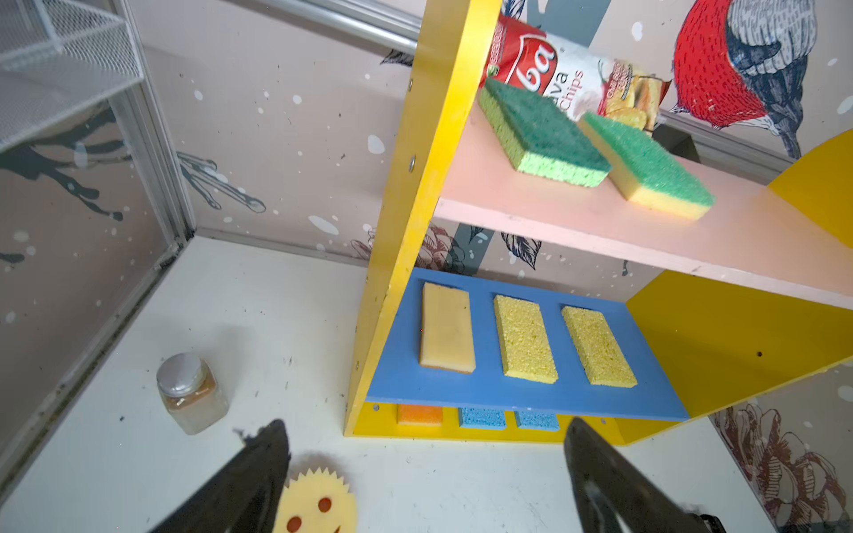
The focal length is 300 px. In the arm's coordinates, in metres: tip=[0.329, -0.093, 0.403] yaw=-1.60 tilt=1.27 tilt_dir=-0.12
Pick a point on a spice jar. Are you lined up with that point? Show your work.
Spice jar: at (191, 393)
Spot straight below the gripper: below the image
Offset right in the image ≈ -0.181 m
Offset up in the image ≈ 0.111 m
Image right, in the arm's axes = (cos(yaw), sin(yaw)) = (cos(-1.60), sin(-1.60)) = (-0.029, -1.000)
Image up, in the arm's axes = (-sin(yaw), cos(yaw)) = (1.000, -0.029)
Move = offset right * image right + offset up * image up = -0.181 * (-0.029, -1.000) + 0.111 * (1.000, -0.029) = (0.116, 0.178) m
Target = tip + move = (0.329, -0.093) + (0.116, 0.178) = (0.445, 0.085) m
Length of the move = sqrt(0.116^2 + 0.178^2) = 0.212 m
Lined up (within 0.02 m)? 0.212 >= 0.02, so no
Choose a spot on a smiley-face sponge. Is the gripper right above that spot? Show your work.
Smiley-face sponge: at (318, 502)
Spot straight below the gripper: below the image
Offset right in the image ≈ -0.023 m
Offset up in the image ≈ 0.033 m
Image right, in the arm's axes = (cos(yaw), sin(yaw)) = (cos(-1.60), sin(-1.60)) = (-0.029, -1.000)
Image up, in the arm's axes = (-sin(yaw), cos(yaw)) = (1.000, -0.029)
Move = offset right * image right + offset up * image up = -0.023 * (-0.029, -1.000) + 0.033 * (1.000, -0.029) = (0.034, 0.022) m
Target = tip + move = (0.329, -0.093) + (0.034, 0.022) = (0.363, -0.071) m
Length of the move = sqrt(0.034^2 + 0.022^2) = 0.040 m
Lined up (within 0.02 m)? 0.040 >= 0.02, so no
